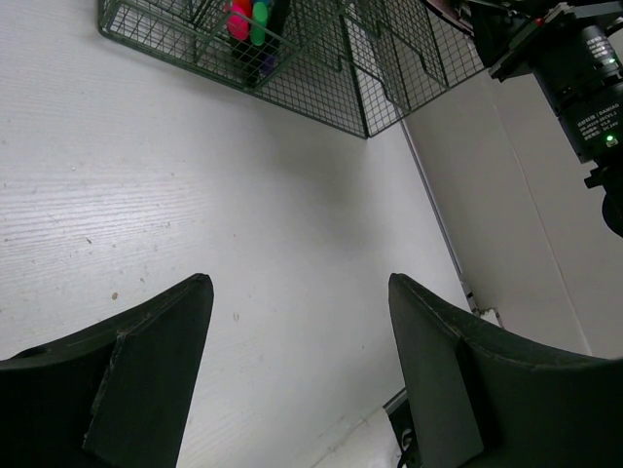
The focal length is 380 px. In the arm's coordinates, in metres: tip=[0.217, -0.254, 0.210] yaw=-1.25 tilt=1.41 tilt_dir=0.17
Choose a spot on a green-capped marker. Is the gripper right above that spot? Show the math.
Green-capped marker: pixel (256, 39)
Spot straight below the gripper: (130, 351)
Offset right in the image ≈ 0.035 m
Offset up in the image ≈ 0.300 m
Image right, in the arm's axes = (cos(yaw), sin(yaw)) = (cos(-1.25), sin(-1.25)) = (0.315, -0.949)
Image up, in the arm's axes = (-sin(yaw), cos(yaw)) = (0.949, 0.315)
Move = offset right × image right + offset up × image up = 0.035 × (0.315, -0.949) + 0.300 × (0.949, 0.315) = (0.296, 0.061) m
Goal = tip + move = (0.217, -0.254) + (0.296, 0.061) = (0.513, -0.193) m
Distance to move = √(0.296² + 0.061²) = 0.302 m
Lined up (within 0.02 m)? 0.302 ≥ 0.02, so no
